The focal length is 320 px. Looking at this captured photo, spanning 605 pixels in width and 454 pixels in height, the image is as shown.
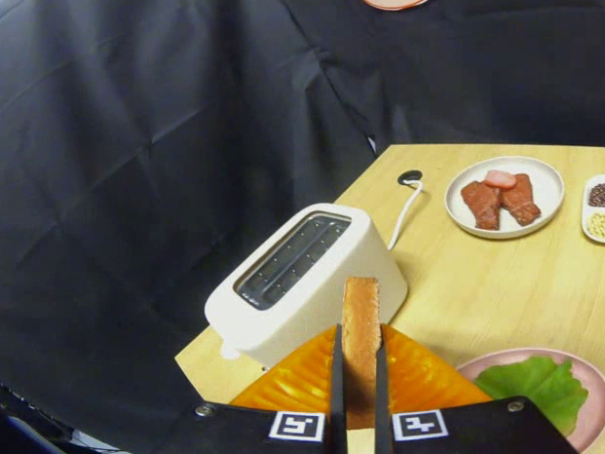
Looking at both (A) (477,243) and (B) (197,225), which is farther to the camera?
(B) (197,225)

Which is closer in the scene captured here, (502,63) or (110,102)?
(502,63)

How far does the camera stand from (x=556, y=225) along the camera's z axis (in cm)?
34.6

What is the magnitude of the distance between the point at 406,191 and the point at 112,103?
2.530 ft

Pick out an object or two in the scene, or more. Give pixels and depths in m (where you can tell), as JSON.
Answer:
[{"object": "leafy greens", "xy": [537, 385], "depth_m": 0.210}, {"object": "toaster", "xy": [303, 283], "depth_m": 0.291}, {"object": "pink plate", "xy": [598, 390]}, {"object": "orange ribbed tray", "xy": [303, 381], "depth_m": 0.099}]

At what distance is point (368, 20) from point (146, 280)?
3.417 ft

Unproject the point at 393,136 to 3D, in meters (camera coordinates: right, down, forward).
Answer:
(0.307, -0.356, 1.027)

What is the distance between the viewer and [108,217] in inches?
29.21

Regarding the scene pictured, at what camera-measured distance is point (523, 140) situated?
61.3 centimetres

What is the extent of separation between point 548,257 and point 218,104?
880 mm

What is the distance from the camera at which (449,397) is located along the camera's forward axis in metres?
0.079

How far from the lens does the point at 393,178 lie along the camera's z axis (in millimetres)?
659

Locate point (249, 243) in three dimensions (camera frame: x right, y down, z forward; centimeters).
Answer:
(-16.8, 6.0, 100.2)

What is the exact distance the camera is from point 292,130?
1.011 m

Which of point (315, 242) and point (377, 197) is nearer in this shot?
point (315, 242)

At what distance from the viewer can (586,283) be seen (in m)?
0.265

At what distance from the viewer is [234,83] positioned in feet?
2.781

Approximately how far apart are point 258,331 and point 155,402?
102.2 cm
